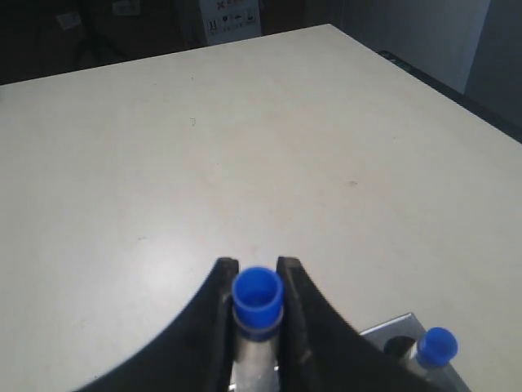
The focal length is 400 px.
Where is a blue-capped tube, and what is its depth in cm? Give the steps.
Pixel: (258, 286)
Opposite edges: (236, 329), (278, 329)
Span in the image = 278 - 236 = 42 px
True span ≈ 1.0 cm
Depth = focal length * true span / span in the image = 400 * 1.0 / 42 = 9.5 cm
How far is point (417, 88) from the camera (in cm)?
54.7
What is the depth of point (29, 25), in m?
1.488
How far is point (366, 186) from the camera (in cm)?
39.8
